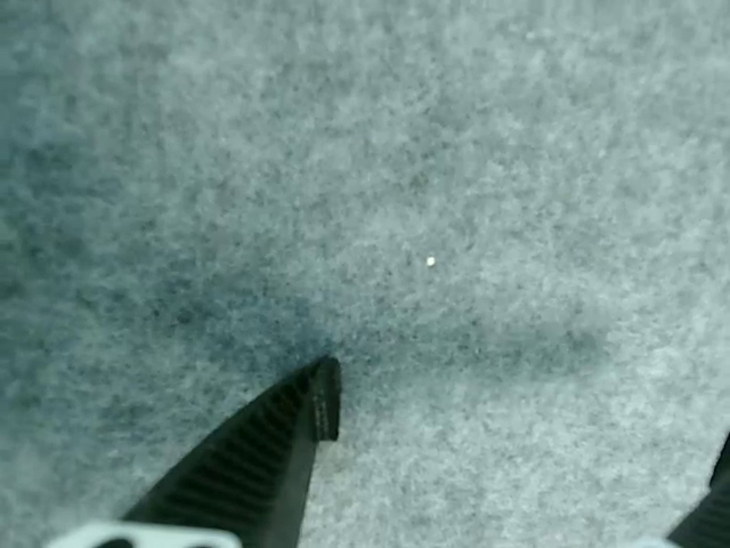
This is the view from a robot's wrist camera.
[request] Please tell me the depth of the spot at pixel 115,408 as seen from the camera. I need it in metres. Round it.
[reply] 0.11m
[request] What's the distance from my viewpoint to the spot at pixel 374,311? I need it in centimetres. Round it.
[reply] 12cm
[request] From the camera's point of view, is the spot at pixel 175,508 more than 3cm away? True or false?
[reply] true
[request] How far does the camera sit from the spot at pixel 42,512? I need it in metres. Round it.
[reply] 0.11m
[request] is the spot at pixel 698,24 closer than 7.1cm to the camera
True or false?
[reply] false
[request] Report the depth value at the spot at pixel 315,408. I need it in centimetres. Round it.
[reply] 11cm
